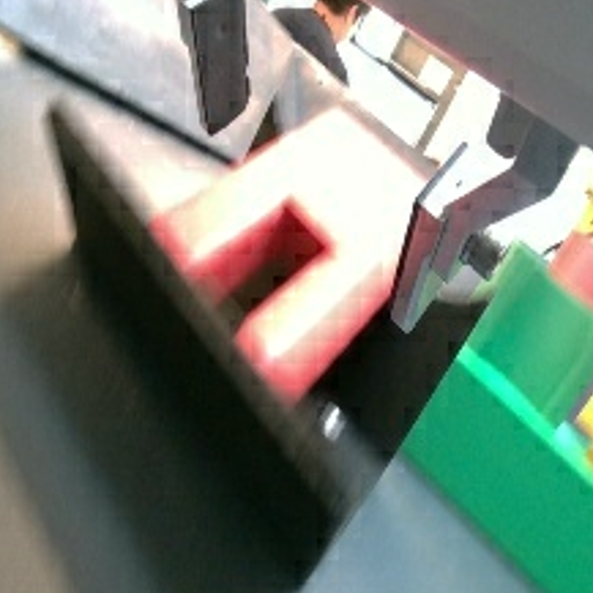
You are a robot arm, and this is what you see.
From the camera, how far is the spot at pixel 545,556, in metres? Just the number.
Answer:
0.210
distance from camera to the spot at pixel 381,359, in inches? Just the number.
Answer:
7.0
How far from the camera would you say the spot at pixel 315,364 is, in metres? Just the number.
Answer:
0.125
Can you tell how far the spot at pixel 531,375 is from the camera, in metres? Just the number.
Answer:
0.232
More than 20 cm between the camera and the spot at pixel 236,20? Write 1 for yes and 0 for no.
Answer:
0
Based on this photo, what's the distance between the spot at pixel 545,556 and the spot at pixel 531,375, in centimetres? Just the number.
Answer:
6.6
